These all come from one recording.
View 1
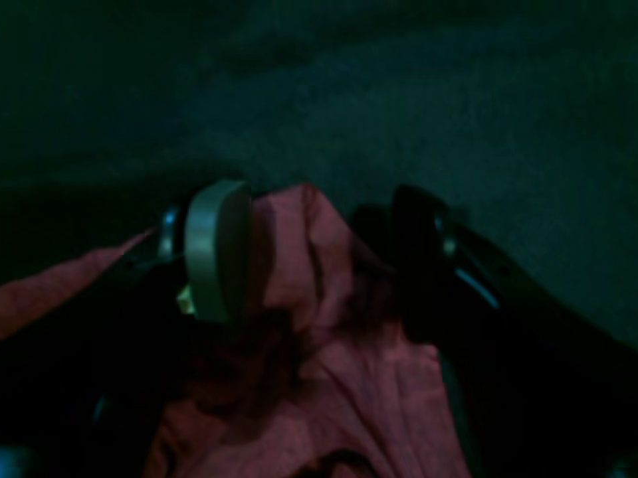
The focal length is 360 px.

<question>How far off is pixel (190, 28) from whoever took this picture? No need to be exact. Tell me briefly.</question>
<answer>126 mm.</answer>
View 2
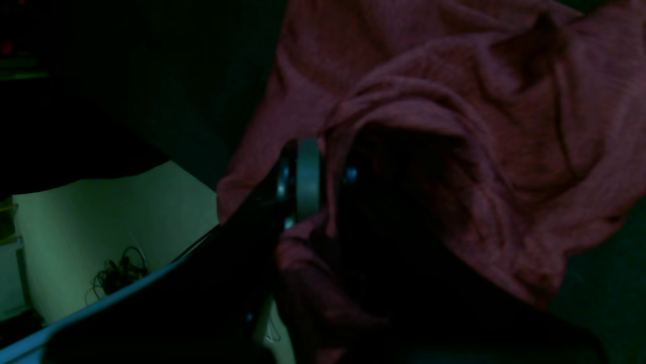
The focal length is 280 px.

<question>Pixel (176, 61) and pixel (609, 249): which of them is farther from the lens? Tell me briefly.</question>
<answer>Pixel (176, 61) is further.</answer>
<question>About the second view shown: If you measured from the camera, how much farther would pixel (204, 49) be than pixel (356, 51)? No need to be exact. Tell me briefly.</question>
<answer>About 67 mm.</answer>
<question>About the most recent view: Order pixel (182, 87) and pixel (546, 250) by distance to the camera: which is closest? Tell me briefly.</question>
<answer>Pixel (546, 250) is the nearer one.</answer>
